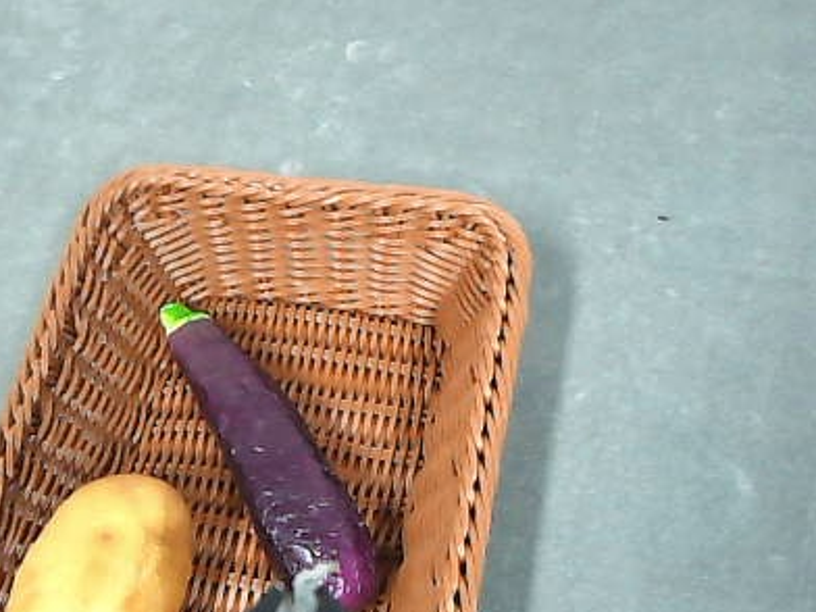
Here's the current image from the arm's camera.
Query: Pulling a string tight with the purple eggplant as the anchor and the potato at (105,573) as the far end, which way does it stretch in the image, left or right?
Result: left
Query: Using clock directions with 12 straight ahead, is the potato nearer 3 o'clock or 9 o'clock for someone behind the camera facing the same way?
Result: 9 o'clock
